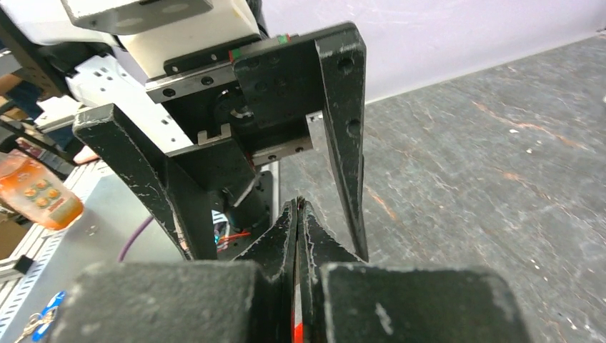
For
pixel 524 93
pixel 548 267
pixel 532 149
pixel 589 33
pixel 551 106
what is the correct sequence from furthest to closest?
pixel 589 33 > pixel 524 93 > pixel 551 106 > pixel 532 149 > pixel 548 267

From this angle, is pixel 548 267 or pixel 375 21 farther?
pixel 375 21

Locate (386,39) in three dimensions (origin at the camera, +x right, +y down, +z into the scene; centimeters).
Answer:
(17.4, -27.1, 62.8)

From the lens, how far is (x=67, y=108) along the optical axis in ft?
3.579

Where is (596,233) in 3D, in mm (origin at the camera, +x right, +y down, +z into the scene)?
(322, 66, 335)

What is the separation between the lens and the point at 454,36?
0.631 m

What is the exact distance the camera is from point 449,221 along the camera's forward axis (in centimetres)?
39.6

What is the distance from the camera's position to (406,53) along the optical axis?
65.0cm

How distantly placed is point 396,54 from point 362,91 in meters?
0.571

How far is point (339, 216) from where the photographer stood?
0.456 meters

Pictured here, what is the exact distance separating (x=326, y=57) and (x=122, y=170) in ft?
0.370

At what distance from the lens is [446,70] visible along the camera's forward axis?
68.1 cm

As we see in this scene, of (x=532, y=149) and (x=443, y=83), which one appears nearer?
(x=532, y=149)

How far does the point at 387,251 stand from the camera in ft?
1.292

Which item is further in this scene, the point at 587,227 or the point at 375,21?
the point at 375,21

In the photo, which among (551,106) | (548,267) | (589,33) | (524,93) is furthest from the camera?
(589,33)

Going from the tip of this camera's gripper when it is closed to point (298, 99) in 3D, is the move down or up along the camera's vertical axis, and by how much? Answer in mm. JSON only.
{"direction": "up", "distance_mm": 56}

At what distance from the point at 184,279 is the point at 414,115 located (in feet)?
1.933

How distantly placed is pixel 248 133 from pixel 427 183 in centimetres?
33.6

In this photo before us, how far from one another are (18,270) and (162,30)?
0.677 m

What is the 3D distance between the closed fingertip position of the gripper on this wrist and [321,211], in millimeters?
329

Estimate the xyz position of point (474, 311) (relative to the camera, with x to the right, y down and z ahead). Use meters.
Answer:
(0.017, 0.014, 0.030)

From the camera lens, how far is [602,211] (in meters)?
0.349

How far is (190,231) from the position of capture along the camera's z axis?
17.3 centimetres

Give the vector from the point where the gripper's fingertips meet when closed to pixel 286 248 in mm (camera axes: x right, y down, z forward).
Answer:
(-3, 5, -62)

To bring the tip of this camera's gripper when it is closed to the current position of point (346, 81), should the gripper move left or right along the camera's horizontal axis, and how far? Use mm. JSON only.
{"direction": "right", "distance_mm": 23}

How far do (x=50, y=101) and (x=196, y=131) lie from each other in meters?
1.278
